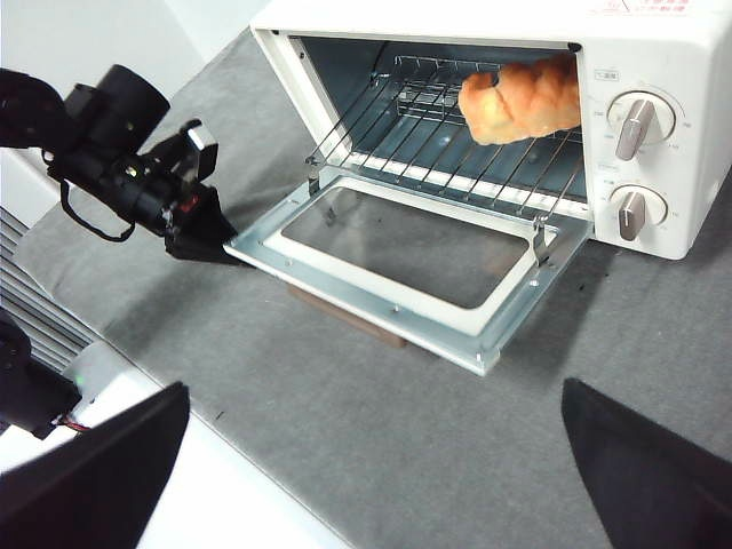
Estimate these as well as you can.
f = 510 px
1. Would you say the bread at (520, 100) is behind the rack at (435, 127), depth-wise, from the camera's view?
No.
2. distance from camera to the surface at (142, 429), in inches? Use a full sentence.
The range from the camera to the surface at (142, 429) is 4.0 inches.
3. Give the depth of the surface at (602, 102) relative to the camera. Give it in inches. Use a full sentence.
In this image, the depth of the surface at (602, 102) is roughly 11.9 inches.
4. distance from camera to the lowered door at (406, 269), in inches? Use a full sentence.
The depth at the lowered door at (406, 269) is 19.3 inches.
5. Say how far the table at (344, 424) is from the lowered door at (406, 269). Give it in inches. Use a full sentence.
From the table at (344, 424) to the lowered door at (406, 269) it is 6.1 inches.
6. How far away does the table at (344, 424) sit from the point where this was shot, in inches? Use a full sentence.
The camera sees the table at (344, 424) at a depth of 16.6 inches.
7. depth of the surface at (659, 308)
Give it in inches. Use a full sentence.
The estimated depth of the surface at (659, 308) from the camera is 15.1 inches.
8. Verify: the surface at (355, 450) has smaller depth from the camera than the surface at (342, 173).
Yes.
